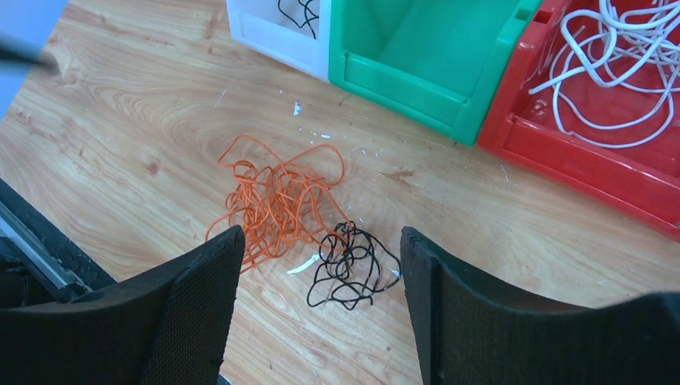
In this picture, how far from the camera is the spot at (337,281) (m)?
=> 0.258 meters or so.
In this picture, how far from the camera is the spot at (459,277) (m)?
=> 0.089 meters or so.
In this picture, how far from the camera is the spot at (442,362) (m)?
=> 0.093 meters or so.
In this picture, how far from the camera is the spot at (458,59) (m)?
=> 0.263 meters or so.
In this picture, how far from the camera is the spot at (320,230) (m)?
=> 0.273 meters or so.
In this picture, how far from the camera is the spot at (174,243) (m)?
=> 0.326 meters or so.
